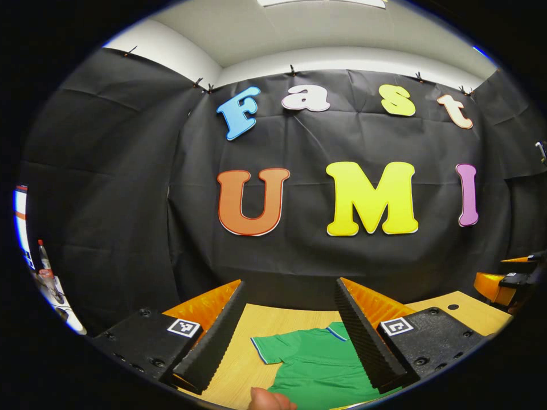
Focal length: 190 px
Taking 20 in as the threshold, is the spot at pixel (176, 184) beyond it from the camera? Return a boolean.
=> true
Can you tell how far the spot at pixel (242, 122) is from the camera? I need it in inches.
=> 32.2 in
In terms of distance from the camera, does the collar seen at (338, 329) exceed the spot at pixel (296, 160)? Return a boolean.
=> false
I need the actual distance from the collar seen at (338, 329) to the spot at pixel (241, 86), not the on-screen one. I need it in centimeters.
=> 140.5 cm
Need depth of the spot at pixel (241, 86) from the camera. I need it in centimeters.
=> 88.5 cm
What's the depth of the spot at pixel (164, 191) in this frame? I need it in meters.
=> 0.733 m
